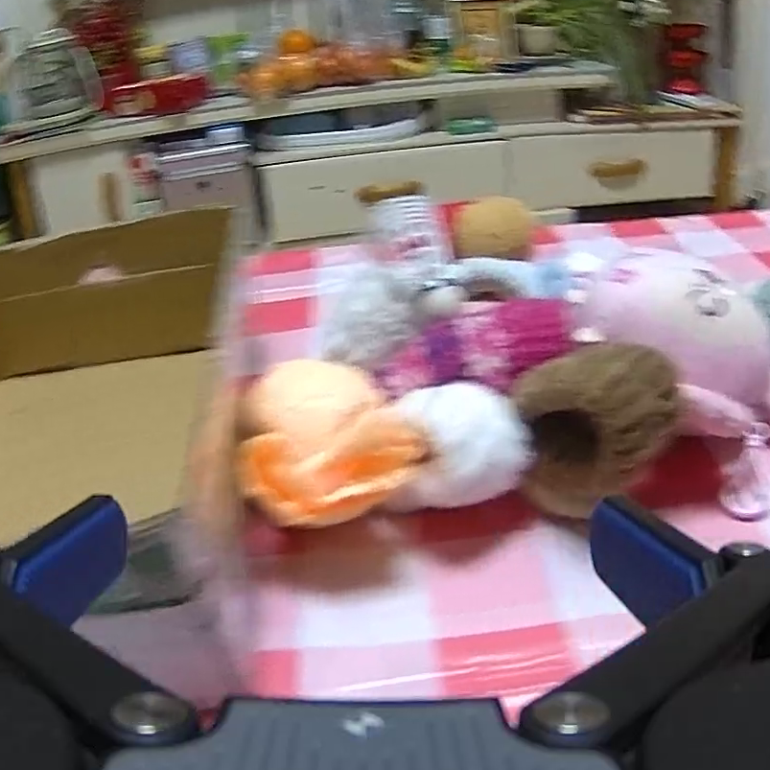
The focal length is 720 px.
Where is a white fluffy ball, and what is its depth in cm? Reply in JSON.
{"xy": [467, 441], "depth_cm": 27.2}
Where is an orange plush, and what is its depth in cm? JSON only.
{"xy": [314, 446], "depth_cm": 27.2}
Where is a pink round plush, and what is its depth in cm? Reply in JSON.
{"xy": [683, 326], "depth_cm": 29.7}
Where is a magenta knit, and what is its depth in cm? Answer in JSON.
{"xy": [477, 345], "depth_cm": 34.6}
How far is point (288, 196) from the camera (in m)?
1.45
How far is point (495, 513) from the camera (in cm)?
31.1
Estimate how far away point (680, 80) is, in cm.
156.2
